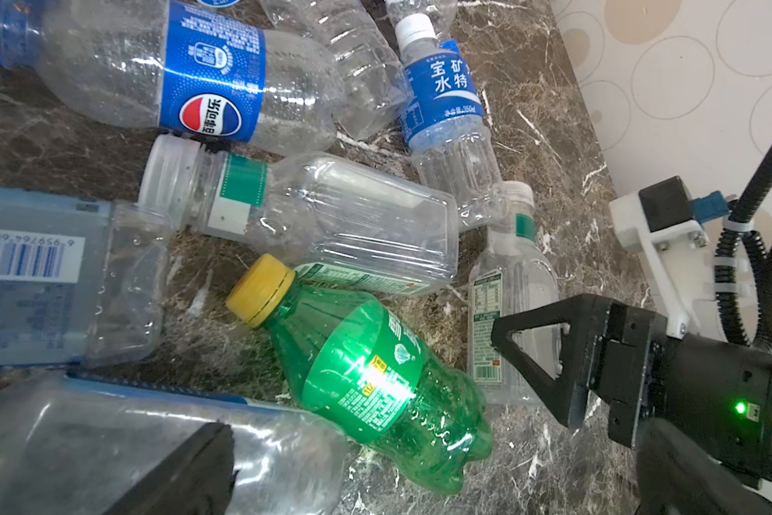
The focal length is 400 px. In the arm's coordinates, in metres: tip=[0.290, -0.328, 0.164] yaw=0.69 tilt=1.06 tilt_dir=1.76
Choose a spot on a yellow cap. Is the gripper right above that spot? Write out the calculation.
Yellow cap: pixel (261, 291)
Where the gripper would land: (266, 431)
Gap right in the image ≈ -0.009 m
Gap up in the image ≈ 0.054 m
Image right, in the arm's axes = (cos(yaw), sin(yaw)) = (cos(0.69), sin(0.69)) = (0.771, 0.637)
Image up, in the arm's axes = (-sin(yaw), cos(yaw)) = (-0.637, 0.771)
Move = gap right × image right + gap up × image up = -0.009 × (0.771, 0.637) + 0.054 × (-0.637, 0.771) = (-0.041, 0.036) m
New position = tip + move = (0.290, -0.328) + (-0.041, 0.036) = (0.249, -0.292) m
Distance to move = √((-0.041)² + 0.036²) = 0.055 m
Lined up (within 0.02 m)? 0.055 ≥ 0.02, so no
